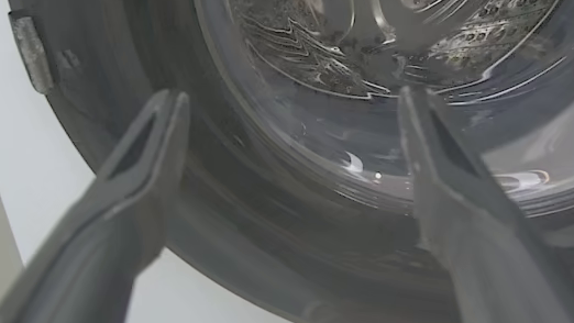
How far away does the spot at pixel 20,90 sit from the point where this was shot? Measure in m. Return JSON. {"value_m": 0.350}
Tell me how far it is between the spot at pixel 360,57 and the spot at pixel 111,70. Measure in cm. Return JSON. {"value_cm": 19.0}
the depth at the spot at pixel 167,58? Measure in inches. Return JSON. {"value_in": 12.9}
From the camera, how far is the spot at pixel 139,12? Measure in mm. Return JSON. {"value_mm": 307}
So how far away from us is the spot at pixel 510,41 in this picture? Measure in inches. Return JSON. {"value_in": 15.7}
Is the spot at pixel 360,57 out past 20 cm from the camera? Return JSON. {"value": true}
